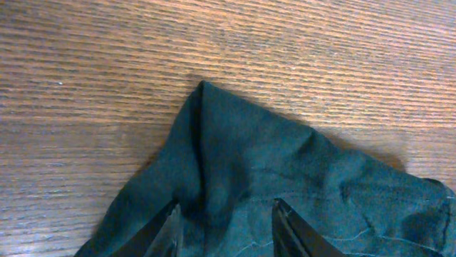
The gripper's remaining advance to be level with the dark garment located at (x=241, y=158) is 0.018 m.
